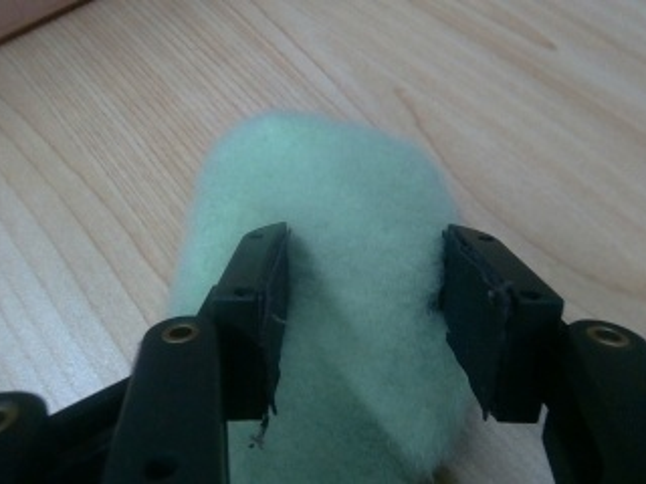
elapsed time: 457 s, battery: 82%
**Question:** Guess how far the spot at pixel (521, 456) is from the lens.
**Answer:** about 10.0 cm

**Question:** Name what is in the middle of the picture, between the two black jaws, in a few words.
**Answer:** a fuzzy, pale green object

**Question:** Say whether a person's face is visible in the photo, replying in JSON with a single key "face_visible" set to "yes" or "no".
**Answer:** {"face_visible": "no"}

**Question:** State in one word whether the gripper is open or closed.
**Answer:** Open

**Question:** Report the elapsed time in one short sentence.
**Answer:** The elapsed time is 457 s.

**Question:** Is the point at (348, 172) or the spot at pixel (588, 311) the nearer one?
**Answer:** the point at (348, 172)

